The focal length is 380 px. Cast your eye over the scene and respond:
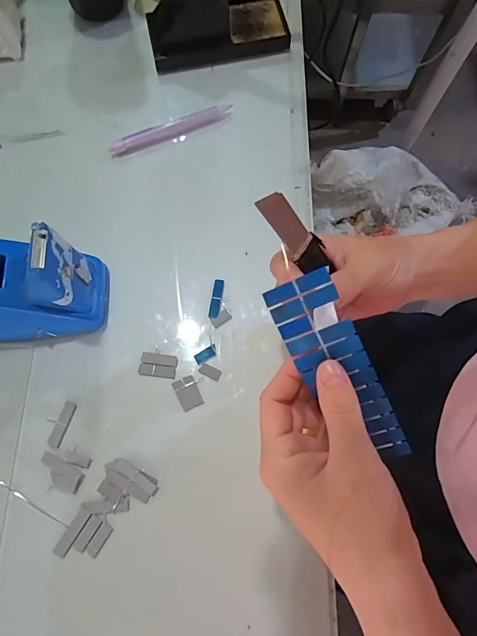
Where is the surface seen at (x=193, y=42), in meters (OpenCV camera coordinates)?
(-0.051, -0.313, 0.436)

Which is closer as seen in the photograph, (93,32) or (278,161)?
(278,161)

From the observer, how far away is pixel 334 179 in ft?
2.87

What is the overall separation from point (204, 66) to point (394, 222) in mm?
591

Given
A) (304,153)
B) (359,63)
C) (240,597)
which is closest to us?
(240,597)

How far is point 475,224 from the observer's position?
1.099 feet

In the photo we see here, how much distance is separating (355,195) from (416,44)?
0.71 meters

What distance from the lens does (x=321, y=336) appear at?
0.714ft

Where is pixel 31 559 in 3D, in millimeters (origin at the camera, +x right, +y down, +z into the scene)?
(-167, 194, 304)

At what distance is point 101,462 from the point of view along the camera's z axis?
1.059 feet

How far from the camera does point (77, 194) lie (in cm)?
40.2

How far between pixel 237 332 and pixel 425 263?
16.6 centimetres

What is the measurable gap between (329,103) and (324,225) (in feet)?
2.29

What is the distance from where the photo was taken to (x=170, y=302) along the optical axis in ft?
1.21

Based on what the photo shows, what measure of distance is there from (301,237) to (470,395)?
27.0 cm

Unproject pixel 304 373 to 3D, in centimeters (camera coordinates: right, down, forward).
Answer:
(3.9, 3.2, 22.4)

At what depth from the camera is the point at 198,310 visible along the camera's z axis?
0.36 metres

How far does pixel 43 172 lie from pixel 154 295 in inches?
7.53

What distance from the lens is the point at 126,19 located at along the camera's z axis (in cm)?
46.9

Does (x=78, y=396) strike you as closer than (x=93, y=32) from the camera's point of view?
Yes

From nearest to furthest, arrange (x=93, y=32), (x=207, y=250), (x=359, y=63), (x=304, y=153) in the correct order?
(x=207, y=250), (x=304, y=153), (x=93, y=32), (x=359, y=63)

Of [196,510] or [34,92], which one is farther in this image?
[34,92]

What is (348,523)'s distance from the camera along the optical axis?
182 millimetres
